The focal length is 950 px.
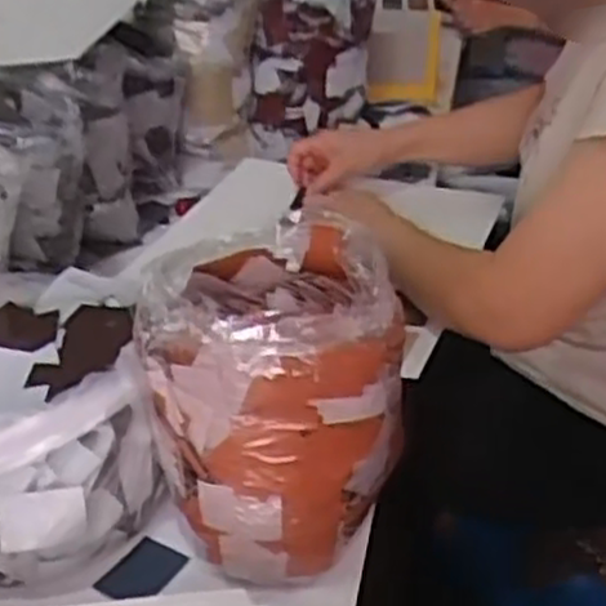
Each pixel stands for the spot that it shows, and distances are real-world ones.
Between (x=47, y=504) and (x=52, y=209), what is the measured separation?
42.6 centimetres

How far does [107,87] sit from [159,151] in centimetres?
16.8

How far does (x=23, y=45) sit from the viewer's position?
59.57 inches

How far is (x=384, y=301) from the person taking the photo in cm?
69.7

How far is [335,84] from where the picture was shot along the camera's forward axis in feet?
4.891

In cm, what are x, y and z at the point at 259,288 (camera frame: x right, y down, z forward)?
(-3.6, -1.1, 78.1)

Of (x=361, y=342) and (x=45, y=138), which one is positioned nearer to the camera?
(x=361, y=342)

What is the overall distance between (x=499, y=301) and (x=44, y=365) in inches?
15.12

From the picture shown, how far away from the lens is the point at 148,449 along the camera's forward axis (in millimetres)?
762

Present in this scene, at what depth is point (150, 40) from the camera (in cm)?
147.0

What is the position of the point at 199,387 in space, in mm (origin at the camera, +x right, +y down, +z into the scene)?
(-74, 61, 673)

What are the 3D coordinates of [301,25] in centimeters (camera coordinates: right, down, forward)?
(-0.5, -41.1, 145.9)

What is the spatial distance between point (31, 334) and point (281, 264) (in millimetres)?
227

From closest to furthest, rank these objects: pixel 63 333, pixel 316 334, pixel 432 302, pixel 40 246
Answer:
pixel 316 334 < pixel 63 333 < pixel 432 302 < pixel 40 246

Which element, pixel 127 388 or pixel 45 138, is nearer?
pixel 127 388

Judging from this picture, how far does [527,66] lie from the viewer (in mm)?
2444

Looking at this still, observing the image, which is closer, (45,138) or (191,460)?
(191,460)

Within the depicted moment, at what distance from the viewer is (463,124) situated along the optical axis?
121.3 centimetres

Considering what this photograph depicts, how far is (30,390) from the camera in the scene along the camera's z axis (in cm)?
76.6

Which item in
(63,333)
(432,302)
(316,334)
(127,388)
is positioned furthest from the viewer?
(432,302)

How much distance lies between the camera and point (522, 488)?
3.403ft

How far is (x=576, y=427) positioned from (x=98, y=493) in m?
0.541

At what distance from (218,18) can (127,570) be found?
0.950 metres
